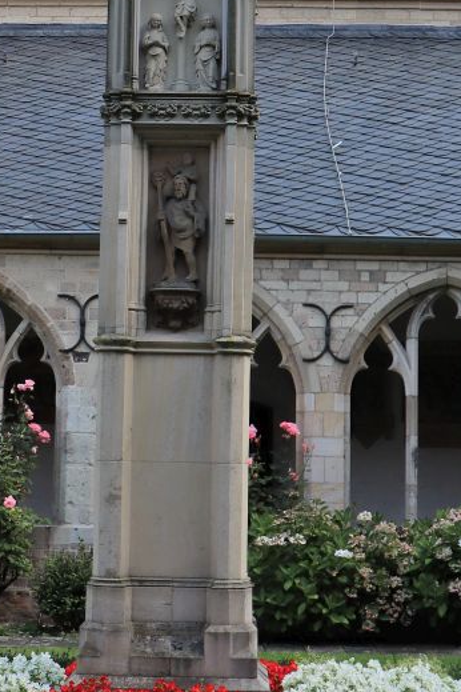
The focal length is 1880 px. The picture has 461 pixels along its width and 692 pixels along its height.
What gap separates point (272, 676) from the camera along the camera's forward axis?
1052 cm

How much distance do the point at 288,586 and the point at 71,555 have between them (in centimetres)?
208

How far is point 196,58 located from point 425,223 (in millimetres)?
7568

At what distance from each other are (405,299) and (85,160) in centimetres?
353

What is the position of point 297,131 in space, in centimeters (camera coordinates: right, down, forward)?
(70, -224, 1953)

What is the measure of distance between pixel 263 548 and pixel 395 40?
26.5 ft

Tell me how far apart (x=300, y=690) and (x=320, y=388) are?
7.66 meters

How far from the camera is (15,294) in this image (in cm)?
1766

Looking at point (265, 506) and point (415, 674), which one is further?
point (265, 506)

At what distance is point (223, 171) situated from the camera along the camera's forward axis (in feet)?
33.2

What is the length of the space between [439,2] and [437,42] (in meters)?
0.56

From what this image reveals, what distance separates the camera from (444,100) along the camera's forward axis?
66.9ft

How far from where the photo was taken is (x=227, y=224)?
10.1m

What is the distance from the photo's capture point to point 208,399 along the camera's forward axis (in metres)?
10.1

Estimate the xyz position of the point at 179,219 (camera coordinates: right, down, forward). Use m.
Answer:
(-0.28, -0.69, 10.15)

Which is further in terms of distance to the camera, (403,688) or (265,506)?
(265,506)

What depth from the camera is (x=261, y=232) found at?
56.8 ft

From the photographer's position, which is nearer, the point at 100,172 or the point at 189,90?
the point at 189,90

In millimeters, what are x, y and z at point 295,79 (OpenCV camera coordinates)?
(727, -2984, 20922)

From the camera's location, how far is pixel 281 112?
19915mm

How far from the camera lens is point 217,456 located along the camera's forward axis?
10.0 m
